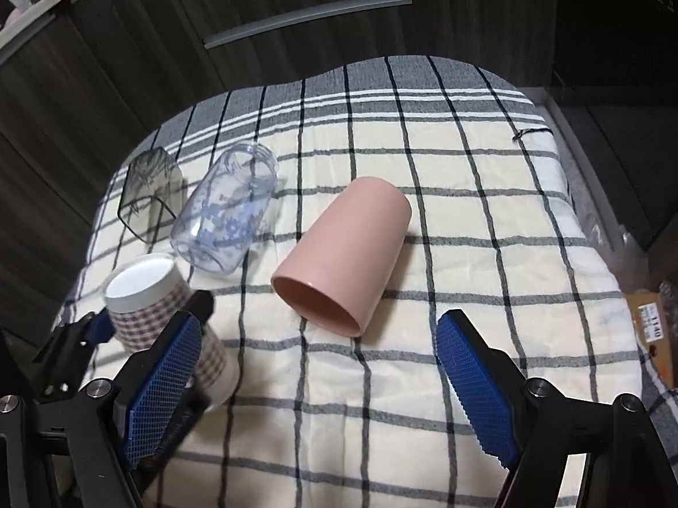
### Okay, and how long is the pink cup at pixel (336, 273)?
4.8 inches

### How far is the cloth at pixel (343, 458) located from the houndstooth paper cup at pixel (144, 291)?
6.7 inches

